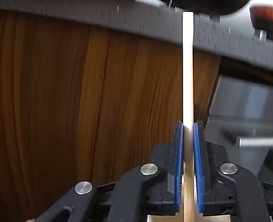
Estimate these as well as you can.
Looking through the camera, point (233,6) is about 47.2 centimeters away.
Looking through the camera, the wooden chopstick near (188,73) is about 11.9 centimeters away.
Looking through the camera, point (234,90) is about 34.6 centimeters away.
Looking through the camera, point (93,93) is about 31.7 centimeters away.
Looking through the camera, point (177,80) is about 32.4 centimeters away.
Looking through the camera, point (37,26) is about 26.6 centimeters away.
